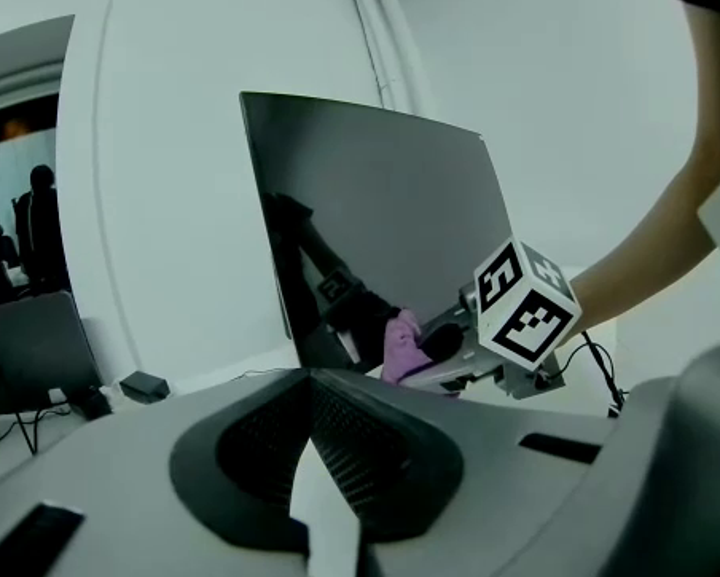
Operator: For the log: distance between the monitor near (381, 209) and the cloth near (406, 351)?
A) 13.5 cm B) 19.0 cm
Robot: B
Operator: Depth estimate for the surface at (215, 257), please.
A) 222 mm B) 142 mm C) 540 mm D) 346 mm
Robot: C
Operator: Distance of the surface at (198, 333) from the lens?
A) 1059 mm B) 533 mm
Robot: B
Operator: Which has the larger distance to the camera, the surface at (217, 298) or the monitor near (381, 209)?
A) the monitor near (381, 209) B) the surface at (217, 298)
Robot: B
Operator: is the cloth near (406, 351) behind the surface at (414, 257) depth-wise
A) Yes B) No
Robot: B
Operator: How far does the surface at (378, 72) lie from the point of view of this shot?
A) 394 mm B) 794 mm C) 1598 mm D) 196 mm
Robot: B
